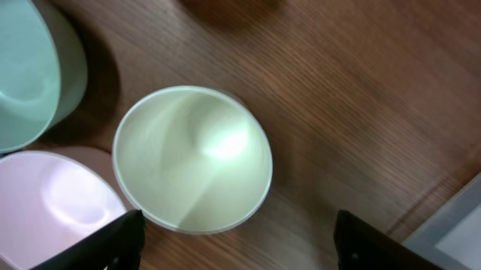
**Question:** Is the breadth of the bowl at (x=192, y=157) smaller than 5 centimeters?
[1] No [2] Yes
**Answer:** 1

